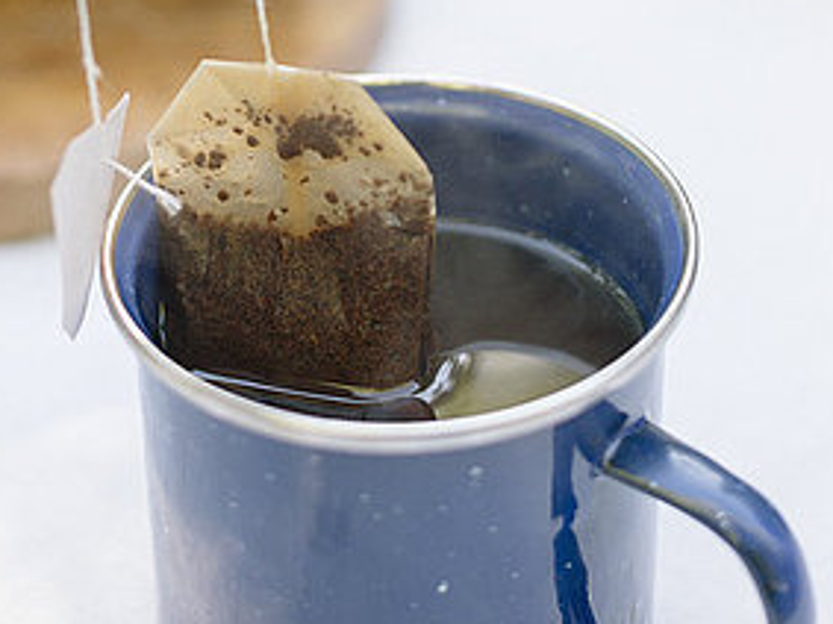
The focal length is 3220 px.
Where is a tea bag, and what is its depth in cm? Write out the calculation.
Position in the image: (292, 231)
Edges: (225, 63), (354, 387)
Size in pixels = √((354 − 225)² + (387 − 63)²) = 349 px
Physical size ≈ 5.7 cm
Distance = focal length × physical size / size in pixels = 3220 × 5.7 / 349 = 52.6 cm
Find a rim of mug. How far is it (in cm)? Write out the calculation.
Position in the image: (419, 431)
Edges: (160, 378), (696, 272)
Size in pixels = √((696 − 160)² + (378 − 272)²) = 546 px
Physical size ≈ 8.2 cm
Distance = focal length × physical size / size in pixels = 3220 × 8.2 / 546 = 48.4 cm
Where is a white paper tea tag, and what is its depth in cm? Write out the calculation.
Position in the image: (86, 207)
Edges: (69, 334), (125, 95)
Size in pixels = √((125 − 69)² + (334 − 95)²) = 245 px
Physical size ≈ 4.0 cm
Distance = focal length × physical size / size in pixels = 3220 × 4.0 / 245 = 52.6 cm
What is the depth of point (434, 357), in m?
0.54
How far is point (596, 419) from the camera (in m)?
0.49
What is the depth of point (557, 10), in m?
0.76
